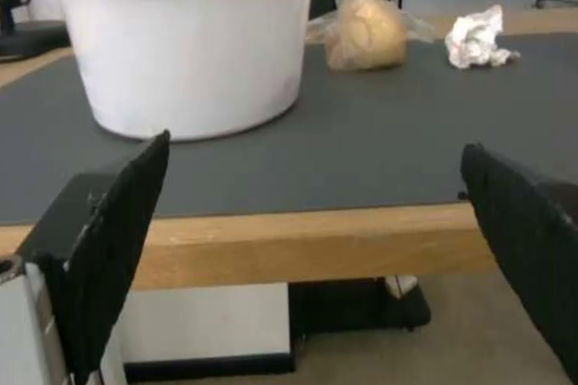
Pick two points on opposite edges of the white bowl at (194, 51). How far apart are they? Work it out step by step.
True size ~ 18.1 cm
Edges: (77, 61), (303, 42)
Size in pixels = sqrt((303 - 77)**2 + (61 - 42)**2) = 227 px
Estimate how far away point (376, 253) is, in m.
0.207
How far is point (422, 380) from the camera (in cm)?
108.1
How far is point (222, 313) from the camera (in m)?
1.069
